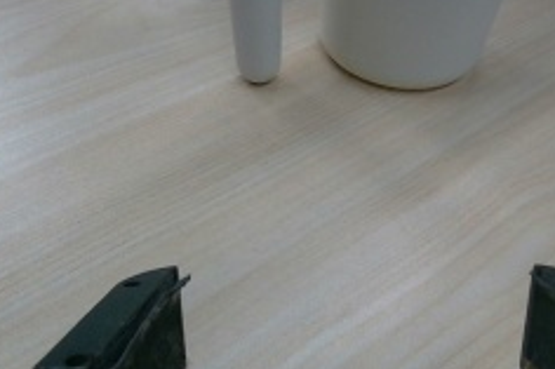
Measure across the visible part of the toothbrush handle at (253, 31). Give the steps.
Physical size: about 1.7 cm
Endpoints: (233, 31), (281, 31)
Apparent size = 281 - 233 = 48 px
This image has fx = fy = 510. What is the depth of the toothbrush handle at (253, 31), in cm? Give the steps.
Distance = focal length * physical size / apparent size = 510 * 1.7 / 48 = 18.1 cm
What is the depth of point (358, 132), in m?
0.193
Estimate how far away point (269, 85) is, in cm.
20.6
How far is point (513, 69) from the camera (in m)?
0.224
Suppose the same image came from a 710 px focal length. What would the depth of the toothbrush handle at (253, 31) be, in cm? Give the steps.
Distance = focal length * physical size / apparent size = 710 * 1.7 / 48 = 25.1 cm
